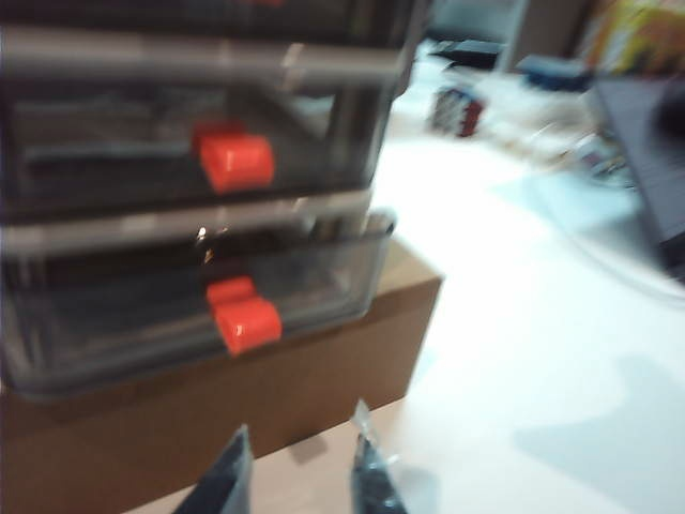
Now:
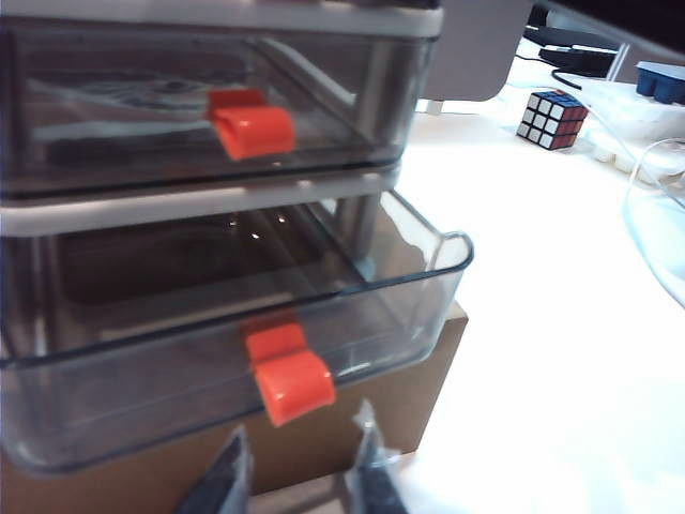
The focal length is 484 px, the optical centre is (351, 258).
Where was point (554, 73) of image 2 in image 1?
[453, 66]
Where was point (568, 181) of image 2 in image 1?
[479, 164]
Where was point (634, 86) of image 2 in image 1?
[520, 76]
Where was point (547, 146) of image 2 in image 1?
[457, 133]
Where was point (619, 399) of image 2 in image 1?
[547, 338]
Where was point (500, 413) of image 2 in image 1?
[459, 360]
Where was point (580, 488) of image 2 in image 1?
[530, 408]
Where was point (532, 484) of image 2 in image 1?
[493, 410]
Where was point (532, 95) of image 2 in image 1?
[441, 90]
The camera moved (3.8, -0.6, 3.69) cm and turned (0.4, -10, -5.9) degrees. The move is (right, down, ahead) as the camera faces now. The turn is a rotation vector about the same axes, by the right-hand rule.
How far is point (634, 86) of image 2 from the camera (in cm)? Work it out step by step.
In image 1: (520, 76)
Lens distortion: small
With the camera's turn undone = (520, 76) rotated by (-0.4, 10, 5.9) degrees = (641, 89)
Disparity in x = 641 − 634 = 7 px, too small to triangulate
Depth ≈ 63.1 cm
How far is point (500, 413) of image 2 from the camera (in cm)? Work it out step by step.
In image 1: (459, 360)
Lens distortion: small
With the camera's turn undone = (459, 360) rotated by (-0.4, 10, 5.9) degrees = (540, 385)
Disparity in x = 540 − 500 = 40 px
Pixels from centre = 540 − 351 = 189 px
Depth = (focal length × move right − pixels from centre × move ahead) / disparity = (484 × 3.8 − 189 × 3.69) / 40 = (1839.2 − 697.41) / 40 = 1141.79 / 40 = 28.5 cm
